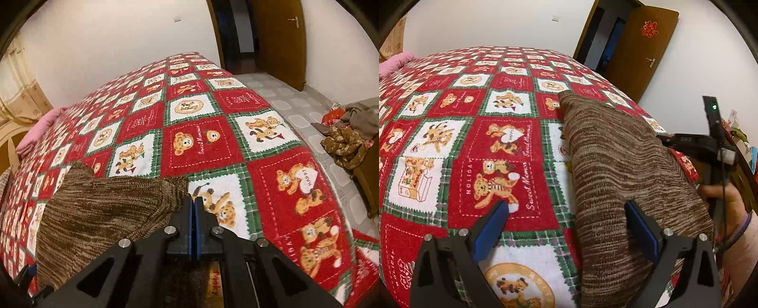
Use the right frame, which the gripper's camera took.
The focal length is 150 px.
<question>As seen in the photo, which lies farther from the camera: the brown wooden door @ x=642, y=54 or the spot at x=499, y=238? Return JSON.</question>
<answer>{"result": "brown wooden door @ x=642, y=54"}</answer>
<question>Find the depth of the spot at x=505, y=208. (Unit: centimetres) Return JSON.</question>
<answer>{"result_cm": 10.0}</answer>
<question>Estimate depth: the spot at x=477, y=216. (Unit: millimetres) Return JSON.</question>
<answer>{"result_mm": 92}</answer>
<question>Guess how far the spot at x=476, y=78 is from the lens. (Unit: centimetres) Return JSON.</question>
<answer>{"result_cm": 24.2}</answer>
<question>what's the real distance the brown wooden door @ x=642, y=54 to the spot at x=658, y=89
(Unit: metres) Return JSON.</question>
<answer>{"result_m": 0.646}</answer>
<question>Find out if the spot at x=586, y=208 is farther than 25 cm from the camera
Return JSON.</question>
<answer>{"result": false}</answer>
